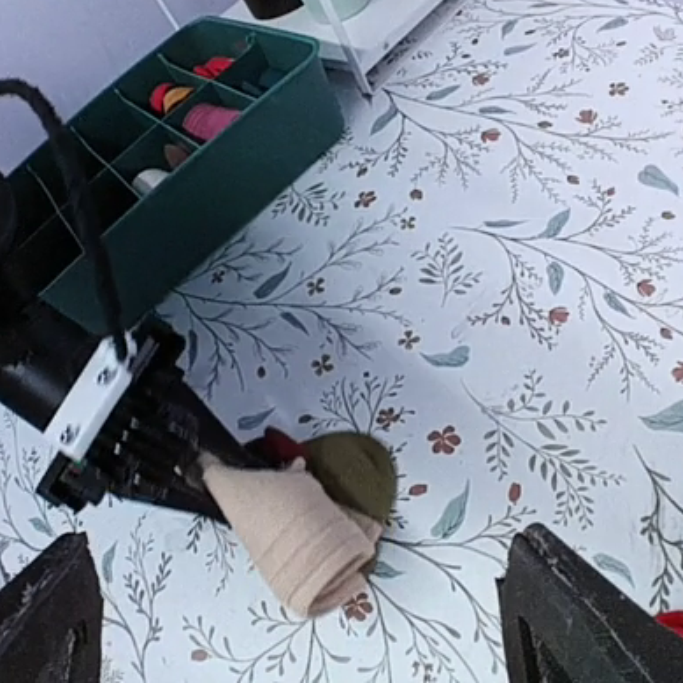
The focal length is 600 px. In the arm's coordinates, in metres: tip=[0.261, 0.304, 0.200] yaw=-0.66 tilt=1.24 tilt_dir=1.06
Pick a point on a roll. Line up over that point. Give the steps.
Roll: pixel (292, 529)
Spot straight below the gripper: (481, 645)
Gap right in the picture ≈ -0.066 m
Gap up in the picture ≈ 0.056 m
Picture right, in the arm's axes = (cos(yaw), sin(yaw)) = (cos(-0.66), sin(-0.66)) = (0.790, -0.613)
Picture up, in the arm's axes = (-sin(yaw), cos(yaw)) = (0.613, 0.790)
Move = gap right × picture right + gap up × picture up = -0.066 × (0.790, -0.613) + 0.056 × (0.613, 0.790) = (-0.018, 0.085) m
Target = tip + move = (0.261, 0.304) + (-0.018, 0.085) = (0.243, 0.389) m
Distance to move = √((-0.018)² + 0.085²) = 0.087 m
Lined up before moving (within 0.02 m)? 0.087 ≥ 0.02, so no
